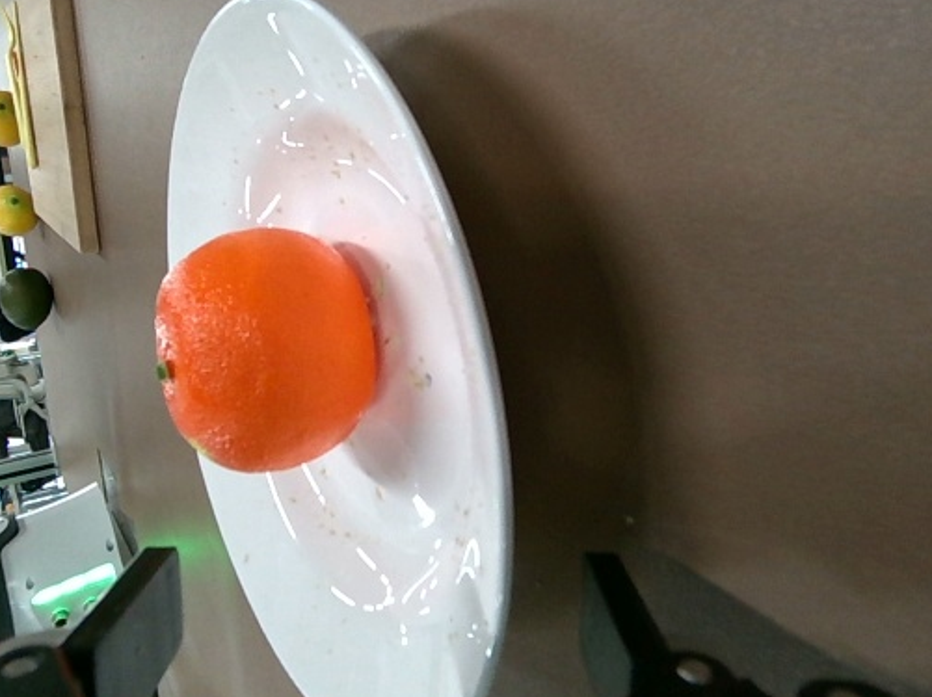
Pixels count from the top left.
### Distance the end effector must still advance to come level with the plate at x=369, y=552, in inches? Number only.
2.9

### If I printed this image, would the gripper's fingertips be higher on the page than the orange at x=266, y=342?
No.

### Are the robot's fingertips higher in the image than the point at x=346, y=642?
Yes.

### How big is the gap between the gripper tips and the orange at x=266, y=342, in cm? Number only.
6.8

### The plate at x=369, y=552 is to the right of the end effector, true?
No.

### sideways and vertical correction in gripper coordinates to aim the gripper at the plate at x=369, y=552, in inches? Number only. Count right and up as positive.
[-0.4, -1.2]

